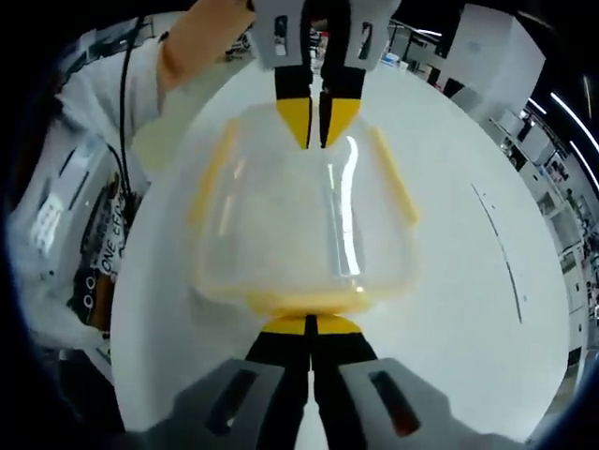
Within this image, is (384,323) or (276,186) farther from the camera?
(276,186)

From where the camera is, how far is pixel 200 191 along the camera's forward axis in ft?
0.684

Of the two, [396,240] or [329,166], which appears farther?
[329,166]

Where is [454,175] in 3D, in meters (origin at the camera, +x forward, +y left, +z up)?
(0.306, -0.282, 0.101)

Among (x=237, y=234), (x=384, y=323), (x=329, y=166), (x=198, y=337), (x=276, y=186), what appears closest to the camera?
(x=198, y=337)

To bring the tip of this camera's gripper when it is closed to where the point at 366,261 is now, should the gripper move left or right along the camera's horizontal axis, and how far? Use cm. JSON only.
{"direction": "right", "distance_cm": 4.3}

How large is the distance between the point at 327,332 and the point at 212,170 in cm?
23.5

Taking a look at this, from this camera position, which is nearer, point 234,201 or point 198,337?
point 198,337

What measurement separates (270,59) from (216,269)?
17.1 centimetres

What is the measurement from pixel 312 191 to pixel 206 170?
5.68 inches

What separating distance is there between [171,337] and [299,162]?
0.250m

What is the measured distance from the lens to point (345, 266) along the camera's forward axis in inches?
7.20

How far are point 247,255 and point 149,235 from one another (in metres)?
0.127

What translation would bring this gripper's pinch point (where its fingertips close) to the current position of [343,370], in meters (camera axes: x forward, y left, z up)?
(-0.075, 0.001, 0.007)

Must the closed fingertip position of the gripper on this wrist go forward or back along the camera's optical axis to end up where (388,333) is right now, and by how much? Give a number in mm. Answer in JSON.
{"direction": "forward", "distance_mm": 24}

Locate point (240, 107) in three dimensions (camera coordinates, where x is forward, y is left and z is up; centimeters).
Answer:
(33.1, 14.5, 24.4)

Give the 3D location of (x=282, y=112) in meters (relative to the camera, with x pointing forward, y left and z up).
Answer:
(0.112, 0.019, 0.074)

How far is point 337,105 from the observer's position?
115 millimetres

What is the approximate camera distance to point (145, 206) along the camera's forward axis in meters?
0.187

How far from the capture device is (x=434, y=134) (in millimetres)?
397

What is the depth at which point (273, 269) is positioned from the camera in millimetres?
173

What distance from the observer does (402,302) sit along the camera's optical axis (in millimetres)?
169

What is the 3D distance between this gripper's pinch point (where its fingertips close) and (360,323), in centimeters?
5.2

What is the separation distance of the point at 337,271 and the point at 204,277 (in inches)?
4.89

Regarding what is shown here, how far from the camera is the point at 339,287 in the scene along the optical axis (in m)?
0.172

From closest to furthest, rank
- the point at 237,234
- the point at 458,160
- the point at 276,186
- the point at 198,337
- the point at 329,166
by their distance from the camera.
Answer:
the point at 198,337 < the point at 237,234 < the point at 276,186 < the point at 329,166 < the point at 458,160

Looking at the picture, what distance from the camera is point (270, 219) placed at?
200mm
